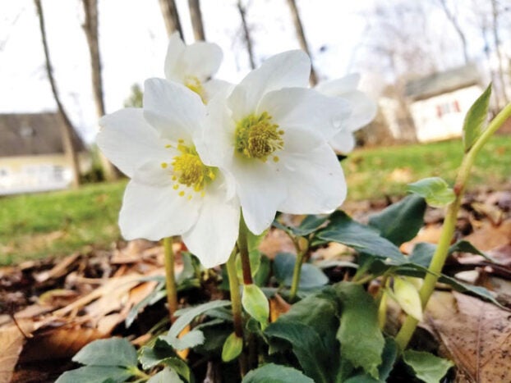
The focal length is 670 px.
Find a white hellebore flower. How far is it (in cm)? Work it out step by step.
Location: (171, 174)
Opposite edges: (145, 84), (212, 266)
Apparent size = sqrt((212 - 145)^2 + (266 - 84)^2) = 194 px
Physical size: about 7.8 cm
Depth = focal length * physical size / apparent size = 670 * 7.8 / 194 = 26.9 cm
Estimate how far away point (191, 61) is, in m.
0.320
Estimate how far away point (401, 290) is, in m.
0.281
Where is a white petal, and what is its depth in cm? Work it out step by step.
Location: (306, 111)
Opposite edges: (260, 102), (347, 118)
Apparent size = sqrt((347 - 260)^2 + (118 - 102)^2) = 88 px
Physical size: about 3.5 cm
Depth = focal length * physical size / apparent size = 670 * 3.5 / 88 = 26.6 cm
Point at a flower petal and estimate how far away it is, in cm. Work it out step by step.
Location: (214, 228)
Opposite edges: (204, 266), (219, 180)
Apparent size = sqrt((219 - 204)^2 + (266 - 180)^2) = 87 px
Physical size: about 3.5 cm
Depth = focal length * physical size / apparent size = 670 * 3.5 / 87 = 27.0 cm
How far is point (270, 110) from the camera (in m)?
0.269
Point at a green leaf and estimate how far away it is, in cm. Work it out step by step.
Location: (360, 328)
Opposite edges: (350, 283), (375, 378)
Apparent size = sqrt((375 - 350)^2 + (378 - 283)^2) = 98 px
Physical size: about 4.1 cm
Depth = focal length * physical size / apparent size = 670 * 4.1 / 98 = 28.0 cm
